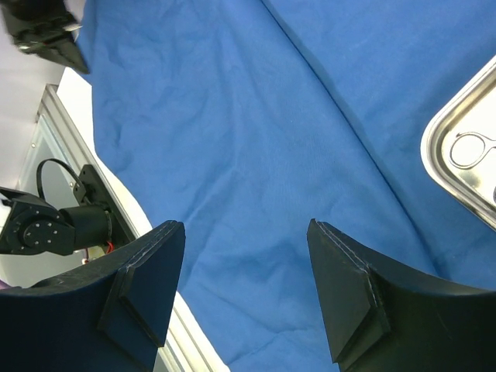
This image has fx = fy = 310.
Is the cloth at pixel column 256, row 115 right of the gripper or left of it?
Right.
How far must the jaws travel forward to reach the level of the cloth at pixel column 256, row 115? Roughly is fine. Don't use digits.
Sixteen centimetres.
